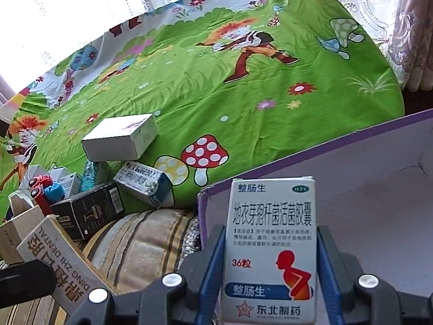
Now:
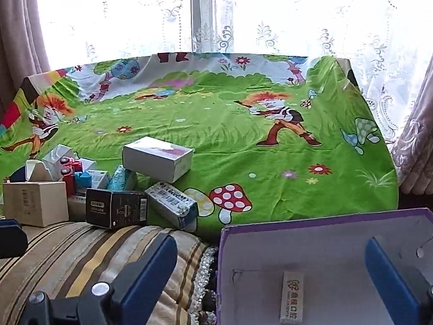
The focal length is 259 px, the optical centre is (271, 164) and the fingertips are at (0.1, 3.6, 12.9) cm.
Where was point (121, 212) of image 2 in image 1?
[90, 216]
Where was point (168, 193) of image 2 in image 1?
[135, 172]
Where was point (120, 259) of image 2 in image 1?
[91, 276]
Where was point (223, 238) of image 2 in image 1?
[200, 206]
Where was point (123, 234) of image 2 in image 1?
[95, 241]
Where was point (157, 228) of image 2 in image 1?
[133, 216]
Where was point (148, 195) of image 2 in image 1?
[117, 183]
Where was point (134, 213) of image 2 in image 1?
[107, 209]
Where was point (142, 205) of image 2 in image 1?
[113, 197]
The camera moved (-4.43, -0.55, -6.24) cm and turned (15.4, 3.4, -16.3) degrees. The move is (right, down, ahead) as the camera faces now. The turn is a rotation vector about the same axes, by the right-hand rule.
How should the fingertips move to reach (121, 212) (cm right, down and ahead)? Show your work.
In image 1: (90, 216)
Lens distortion: too large to triangulate
Depth ≈ 24.2 cm
Right of the camera ≈ -16.2 cm
Down from the camera ≈ 5.2 cm
From the fingertips = (right, down, depth) - fingertips = (-16.2, 5.2, 24.2) - (0.1, 3.6, 12.9) = (-16.3, 1.6, 11.3) cm
If I closed now, would that point be between the fingertips? no
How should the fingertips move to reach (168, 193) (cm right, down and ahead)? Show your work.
In image 1: (135, 172)
Lens distortion: too large to triangulate
Depth ≈ 31.3 cm
Right of the camera ≈ -13.3 cm
Down from the camera ≈ 3.8 cm
From the fingertips = (right, down, depth) - fingertips = (-13.3, 3.8, 31.3) - (0.1, 3.6, 12.9) = (-13.4, 0.2, 18.4) cm
If I closed now, would that point be between the fingertips? no
